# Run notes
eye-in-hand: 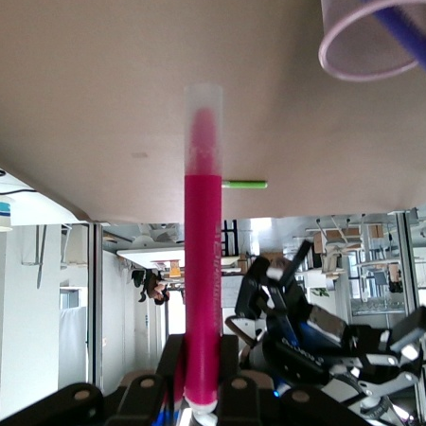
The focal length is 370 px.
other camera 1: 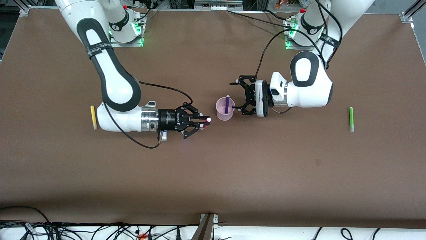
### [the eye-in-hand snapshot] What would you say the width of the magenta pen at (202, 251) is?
Approximately 0.5 inches

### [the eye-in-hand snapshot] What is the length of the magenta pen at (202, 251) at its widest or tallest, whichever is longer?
Approximately 4.9 inches

